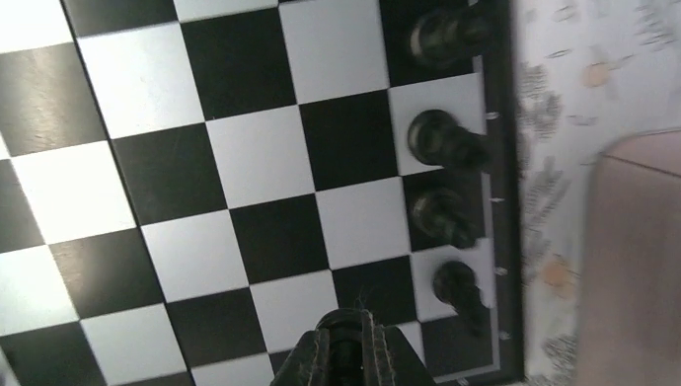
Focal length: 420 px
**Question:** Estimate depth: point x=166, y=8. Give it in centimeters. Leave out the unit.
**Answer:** 13

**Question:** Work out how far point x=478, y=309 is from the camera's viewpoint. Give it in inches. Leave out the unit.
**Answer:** 6

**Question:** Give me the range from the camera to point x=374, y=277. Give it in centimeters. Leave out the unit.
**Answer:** 17

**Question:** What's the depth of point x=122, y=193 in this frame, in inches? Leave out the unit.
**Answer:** 6

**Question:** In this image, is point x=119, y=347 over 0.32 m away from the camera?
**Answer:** no

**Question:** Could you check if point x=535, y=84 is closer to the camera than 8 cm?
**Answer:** no

